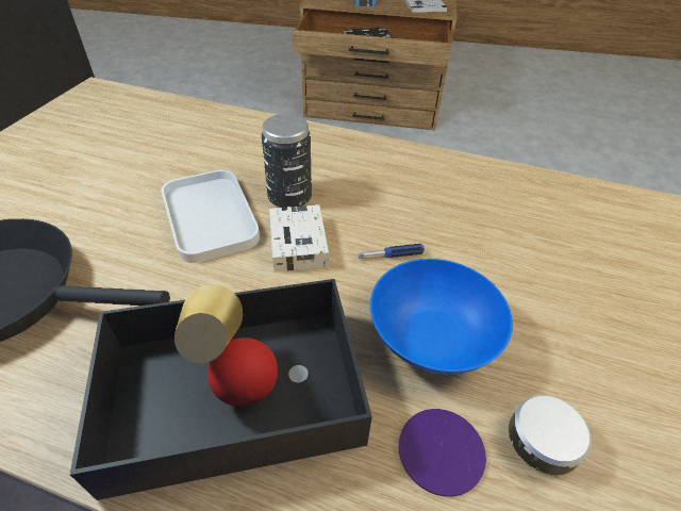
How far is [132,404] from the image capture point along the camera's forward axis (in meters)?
0.57

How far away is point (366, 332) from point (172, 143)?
2.034ft

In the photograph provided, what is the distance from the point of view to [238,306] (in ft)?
1.87

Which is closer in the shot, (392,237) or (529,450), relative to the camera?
(529,450)

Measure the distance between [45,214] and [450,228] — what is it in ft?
2.35

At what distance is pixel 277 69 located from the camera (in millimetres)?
2705

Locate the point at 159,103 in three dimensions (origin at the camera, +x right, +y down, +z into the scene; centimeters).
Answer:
(-43.1, -36.1, 110.9)

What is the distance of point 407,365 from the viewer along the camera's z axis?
627 mm

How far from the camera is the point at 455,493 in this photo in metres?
0.51

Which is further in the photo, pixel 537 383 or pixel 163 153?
pixel 163 153

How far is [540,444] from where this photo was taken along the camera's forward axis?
521mm

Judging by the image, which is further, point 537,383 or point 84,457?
point 537,383

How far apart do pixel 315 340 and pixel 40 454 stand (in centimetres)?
34.6

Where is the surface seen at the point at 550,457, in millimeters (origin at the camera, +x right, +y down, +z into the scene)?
(230, 221, 511)

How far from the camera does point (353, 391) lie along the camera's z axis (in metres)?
0.57

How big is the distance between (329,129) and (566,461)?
2.589 ft

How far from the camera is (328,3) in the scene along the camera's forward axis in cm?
197.9
